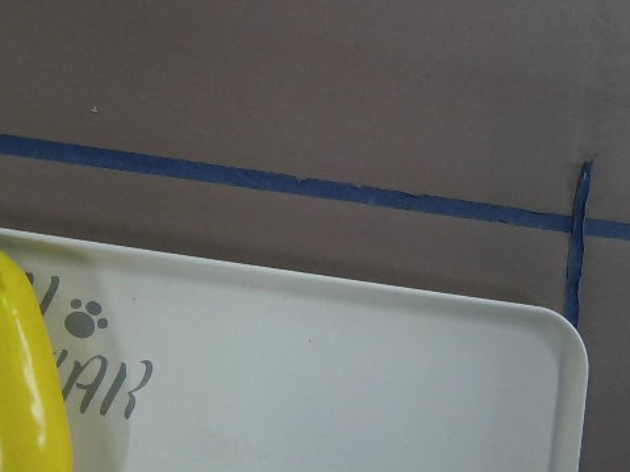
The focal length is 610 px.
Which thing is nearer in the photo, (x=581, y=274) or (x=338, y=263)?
(x=338, y=263)

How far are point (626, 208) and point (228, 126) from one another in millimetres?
238

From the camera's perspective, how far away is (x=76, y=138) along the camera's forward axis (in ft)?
1.027

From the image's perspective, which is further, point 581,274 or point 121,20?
point 581,274

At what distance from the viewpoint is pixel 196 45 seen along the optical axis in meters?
0.323

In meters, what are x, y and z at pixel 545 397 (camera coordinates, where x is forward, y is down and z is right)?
(0.343, 0.091, 0.129)

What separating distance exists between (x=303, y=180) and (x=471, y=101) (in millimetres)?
108

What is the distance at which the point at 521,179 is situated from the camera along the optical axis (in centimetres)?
34.9

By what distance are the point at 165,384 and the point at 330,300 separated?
0.094 m

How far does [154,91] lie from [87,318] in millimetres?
120

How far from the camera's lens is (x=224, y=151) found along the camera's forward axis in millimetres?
324

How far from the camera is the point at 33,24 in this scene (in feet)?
1.022

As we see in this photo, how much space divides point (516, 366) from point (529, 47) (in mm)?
184

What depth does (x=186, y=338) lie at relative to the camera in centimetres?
31.6

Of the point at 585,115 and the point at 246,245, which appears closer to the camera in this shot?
the point at 246,245

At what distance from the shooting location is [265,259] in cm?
32.5

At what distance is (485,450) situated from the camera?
337mm

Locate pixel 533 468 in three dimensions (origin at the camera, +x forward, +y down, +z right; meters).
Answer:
(0.341, 0.130, 0.122)

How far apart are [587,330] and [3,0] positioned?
1.189 feet

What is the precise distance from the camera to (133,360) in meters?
0.312

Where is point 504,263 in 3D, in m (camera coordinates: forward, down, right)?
(0.345, 0.016, 0.108)
